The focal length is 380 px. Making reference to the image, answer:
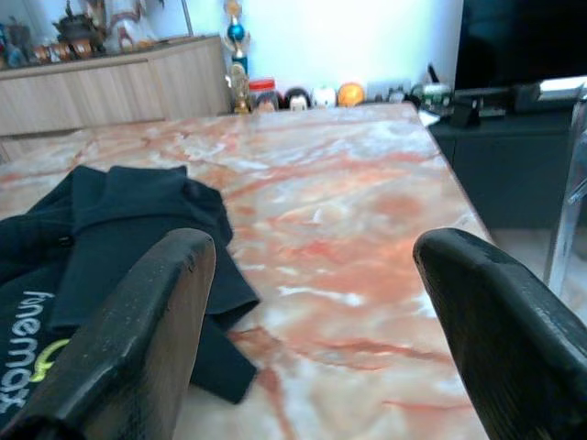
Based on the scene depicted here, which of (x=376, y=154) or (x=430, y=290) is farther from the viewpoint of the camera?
(x=376, y=154)

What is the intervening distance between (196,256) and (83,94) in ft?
3.505

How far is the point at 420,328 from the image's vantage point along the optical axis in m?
0.257

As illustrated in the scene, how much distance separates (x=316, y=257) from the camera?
34.3cm

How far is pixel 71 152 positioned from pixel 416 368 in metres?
0.816

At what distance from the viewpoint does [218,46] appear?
1.311m

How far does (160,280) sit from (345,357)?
0.649 feet

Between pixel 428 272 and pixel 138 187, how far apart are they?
9.30 inches

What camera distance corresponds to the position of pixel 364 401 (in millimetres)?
215

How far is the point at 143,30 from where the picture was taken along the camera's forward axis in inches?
46.28

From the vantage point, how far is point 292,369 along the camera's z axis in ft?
0.783

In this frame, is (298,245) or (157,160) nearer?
(298,245)

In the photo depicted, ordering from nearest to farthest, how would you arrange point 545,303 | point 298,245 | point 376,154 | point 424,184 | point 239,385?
point 545,303
point 239,385
point 298,245
point 424,184
point 376,154

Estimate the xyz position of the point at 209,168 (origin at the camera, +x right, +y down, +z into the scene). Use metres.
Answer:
(-0.136, -0.084, 0.588)

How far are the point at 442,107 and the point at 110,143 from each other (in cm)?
98.5

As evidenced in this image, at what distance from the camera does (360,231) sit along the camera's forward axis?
37.3cm

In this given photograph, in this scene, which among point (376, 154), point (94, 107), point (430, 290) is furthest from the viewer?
point (94, 107)

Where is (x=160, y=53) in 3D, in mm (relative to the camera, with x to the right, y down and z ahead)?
(-338, -421, 927)

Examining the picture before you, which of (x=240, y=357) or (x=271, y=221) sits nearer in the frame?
(x=240, y=357)

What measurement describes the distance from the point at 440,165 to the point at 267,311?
13.23 inches

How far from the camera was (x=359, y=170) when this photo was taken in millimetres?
512

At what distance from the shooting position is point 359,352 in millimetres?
244

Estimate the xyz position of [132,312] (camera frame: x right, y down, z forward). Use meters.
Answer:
(-0.027, 0.015, 0.062)
